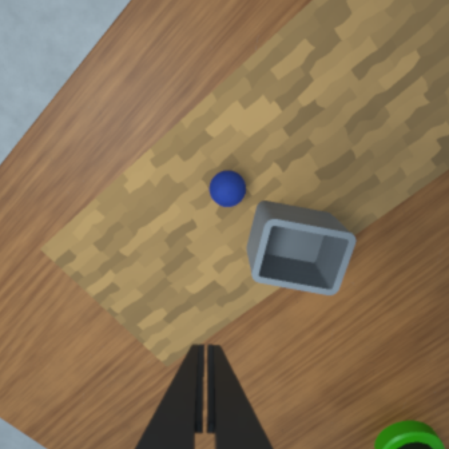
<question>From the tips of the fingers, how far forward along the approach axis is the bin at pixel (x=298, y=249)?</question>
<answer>11.4 inches</answer>
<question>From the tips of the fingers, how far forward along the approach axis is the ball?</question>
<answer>10.0 inches</answer>
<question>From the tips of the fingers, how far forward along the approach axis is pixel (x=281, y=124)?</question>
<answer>11.5 inches</answer>
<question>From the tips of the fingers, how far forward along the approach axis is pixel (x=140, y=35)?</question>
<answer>11.5 inches</answer>
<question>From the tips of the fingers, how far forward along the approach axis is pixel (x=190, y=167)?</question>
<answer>11.6 inches</answer>
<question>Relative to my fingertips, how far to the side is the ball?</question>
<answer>0.8 inches to the right</answer>
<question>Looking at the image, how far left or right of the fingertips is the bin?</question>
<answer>4.2 inches to the right</answer>
